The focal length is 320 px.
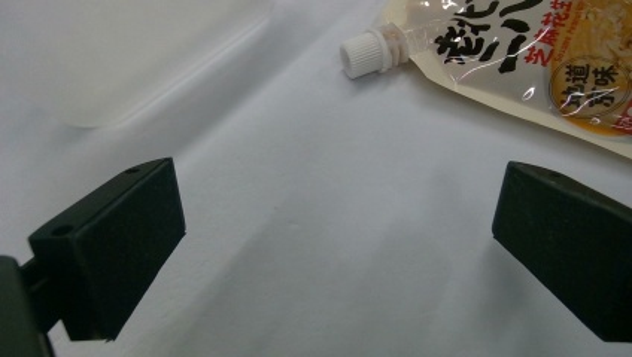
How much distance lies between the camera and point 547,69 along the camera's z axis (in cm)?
12.7

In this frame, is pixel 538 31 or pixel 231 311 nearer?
pixel 231 311

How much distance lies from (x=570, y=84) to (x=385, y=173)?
3.08 inches

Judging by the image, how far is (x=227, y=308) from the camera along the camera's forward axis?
11.3cm

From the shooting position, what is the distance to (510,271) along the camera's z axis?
0.108 m

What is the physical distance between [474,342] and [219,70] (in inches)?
6.41

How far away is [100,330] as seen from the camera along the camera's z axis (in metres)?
0.062

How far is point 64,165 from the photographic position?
151 millimetres

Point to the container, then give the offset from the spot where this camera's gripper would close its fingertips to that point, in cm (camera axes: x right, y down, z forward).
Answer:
(112,67), offset (-9.9, -5.1, 2.9)

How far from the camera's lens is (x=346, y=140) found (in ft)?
0.461

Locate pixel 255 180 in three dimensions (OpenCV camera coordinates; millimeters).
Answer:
(-25, 1, 136)

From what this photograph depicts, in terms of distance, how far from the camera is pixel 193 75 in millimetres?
170

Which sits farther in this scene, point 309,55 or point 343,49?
point 309,55

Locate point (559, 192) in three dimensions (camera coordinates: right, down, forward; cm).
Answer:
(5.2, 0.3, 6.9)

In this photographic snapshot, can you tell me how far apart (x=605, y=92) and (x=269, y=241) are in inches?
5.42

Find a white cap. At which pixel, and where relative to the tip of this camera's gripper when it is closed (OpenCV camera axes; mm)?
[365, 54], offset (12, -57, 31)

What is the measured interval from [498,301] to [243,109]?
5.10 inches

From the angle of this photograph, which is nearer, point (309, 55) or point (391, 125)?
point (391, 125)

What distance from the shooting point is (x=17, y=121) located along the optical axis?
0.168 m
